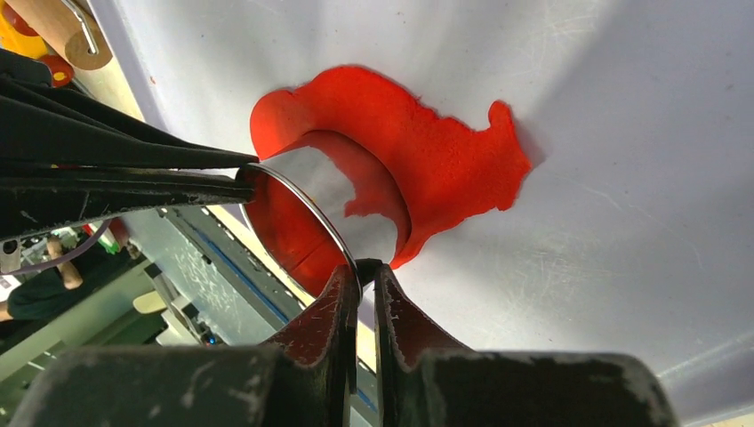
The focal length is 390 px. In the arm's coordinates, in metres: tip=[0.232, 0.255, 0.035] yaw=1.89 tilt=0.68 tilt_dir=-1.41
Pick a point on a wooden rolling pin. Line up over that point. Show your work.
Wooden rolling pin: pixel (59, 28)
Where the gripper would land: (396, 240)
Gap right in the image ≈ -0.245 m
Gap up in the image ≈ 0.037 m
Image right, in the arm's axes = (cos(yaw), sin(yaw)) = (cos(1.89), sin(1.89)) = (-0.314, 0.949)
Image up, in the arm's axes = (-sin(yaw), cos(yaw)) = (-0.949, -0.314)
Move = gap right × image right + gap up × image up = -0.245 × (-0.314, 0.949) + 0.037 × (-0.949, -0.314) = (0.042, -0.244) m
Target = tip + move = (0.232, 0.255) + (0.042, -0.244) = (0.274, 0.011) m
Distance to move = √(0.042² + (-0.244)²) = 0.248 m
Lined up before moving (within 0.02 m)? 0.248 ≥ 0.02, so no
